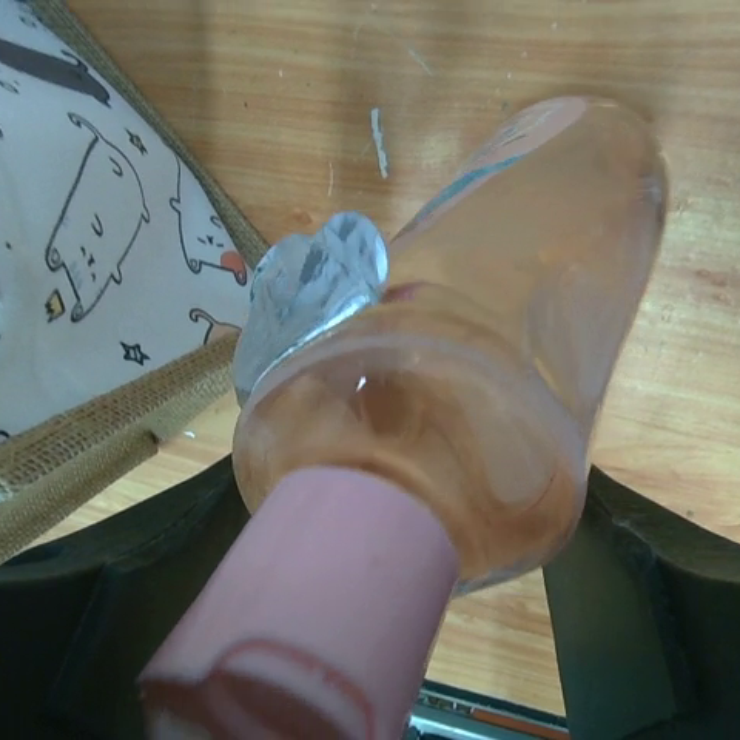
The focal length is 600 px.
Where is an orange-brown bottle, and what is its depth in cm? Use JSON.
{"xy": [413, 438], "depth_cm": 8.7}
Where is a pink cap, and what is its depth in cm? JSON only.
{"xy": [307, 635], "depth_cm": 7.0}
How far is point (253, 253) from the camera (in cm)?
26.6
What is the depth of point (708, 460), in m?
0.254
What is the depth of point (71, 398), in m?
0.166
